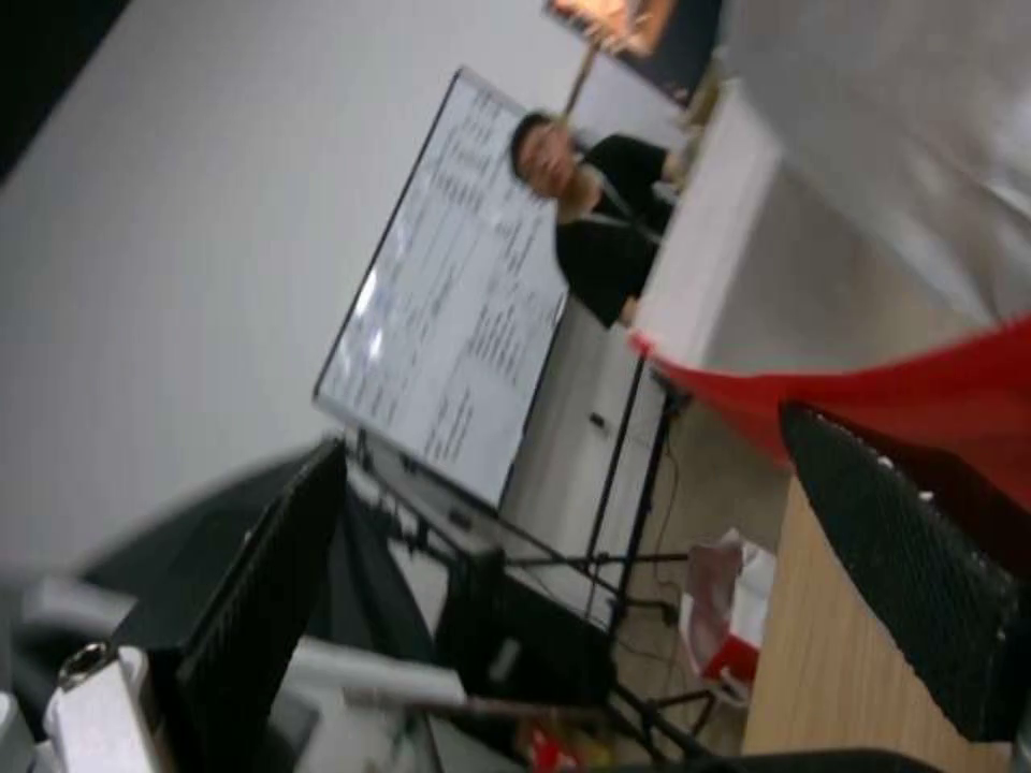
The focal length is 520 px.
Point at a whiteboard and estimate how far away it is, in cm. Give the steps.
Pixel: (441, 347)
Endpoints: (379, 244), (558, 324)
Span in the image = sqrt((558 - 379)^2 + (324 - 244)^2) = 196 px
Real span ≈ 87.1 cm
Depth = focal length * real span / span in the image = 520 * 87.1 / 196 = 231.1 cm
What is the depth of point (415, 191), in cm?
242.6
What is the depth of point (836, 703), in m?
0.416
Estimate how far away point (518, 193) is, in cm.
256.0
